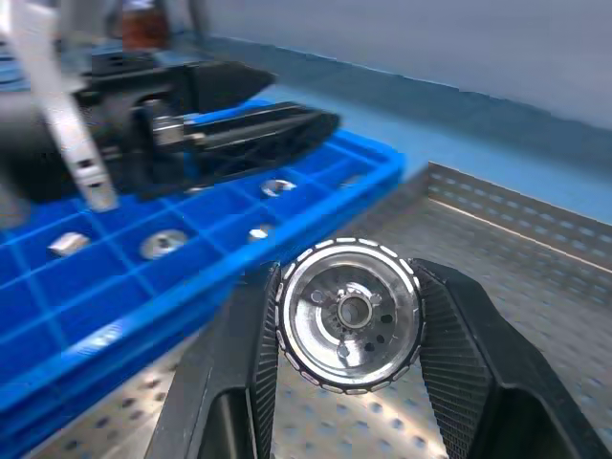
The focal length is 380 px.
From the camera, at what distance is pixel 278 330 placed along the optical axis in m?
0.09

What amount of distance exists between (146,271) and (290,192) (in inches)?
6.09

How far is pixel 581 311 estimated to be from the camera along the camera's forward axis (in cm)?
29.0

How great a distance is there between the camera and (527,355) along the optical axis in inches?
2.45

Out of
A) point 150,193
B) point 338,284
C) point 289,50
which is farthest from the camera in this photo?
point 289,50

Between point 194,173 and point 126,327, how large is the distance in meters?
0.11

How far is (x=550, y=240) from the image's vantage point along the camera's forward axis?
34.7cm

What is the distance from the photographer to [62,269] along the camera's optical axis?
28.7 centimetres

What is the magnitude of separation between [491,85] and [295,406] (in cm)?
58.9

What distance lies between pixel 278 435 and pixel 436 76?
62.7cm

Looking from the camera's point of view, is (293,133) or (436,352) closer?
(436,352)

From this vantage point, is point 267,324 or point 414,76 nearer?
point 267,324

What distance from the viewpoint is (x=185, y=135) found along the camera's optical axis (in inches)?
6.22

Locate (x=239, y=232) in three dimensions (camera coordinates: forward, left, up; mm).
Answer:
(336, 55, -2)

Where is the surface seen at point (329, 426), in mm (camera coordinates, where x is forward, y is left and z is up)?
(228, -17, -119)

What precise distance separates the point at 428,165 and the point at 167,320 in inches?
12.45

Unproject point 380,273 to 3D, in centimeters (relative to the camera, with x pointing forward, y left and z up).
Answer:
(8.9, -1.9, -1.0)

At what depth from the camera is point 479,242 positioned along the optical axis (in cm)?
35.3

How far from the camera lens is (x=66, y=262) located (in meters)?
0.29

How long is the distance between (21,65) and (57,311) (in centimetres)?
18.4

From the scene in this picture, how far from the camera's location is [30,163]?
144mm

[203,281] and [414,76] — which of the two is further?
[414,76]

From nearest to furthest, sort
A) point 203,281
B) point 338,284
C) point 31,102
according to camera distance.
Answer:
point 338,284
point 31,102
point 203,281
